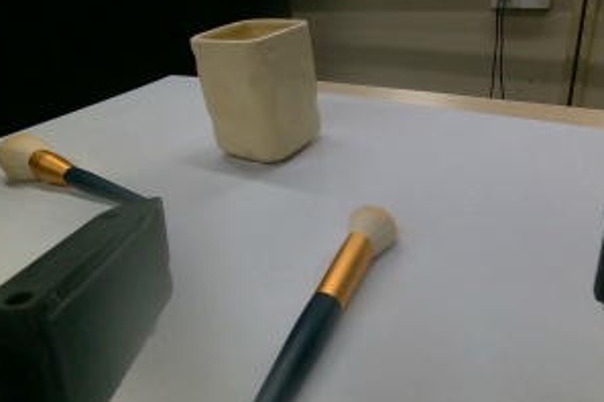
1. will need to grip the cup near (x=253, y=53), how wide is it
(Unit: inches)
My estimate is 3.7 in.
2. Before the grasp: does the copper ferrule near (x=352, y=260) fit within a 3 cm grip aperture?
Yes
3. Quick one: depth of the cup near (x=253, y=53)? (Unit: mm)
The camera is 335 mm from the cup near (x=253, y=53).
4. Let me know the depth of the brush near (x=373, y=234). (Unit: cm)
25.4 cm, roughly.
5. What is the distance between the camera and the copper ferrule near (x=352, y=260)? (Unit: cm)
23.8 cm, roughly.
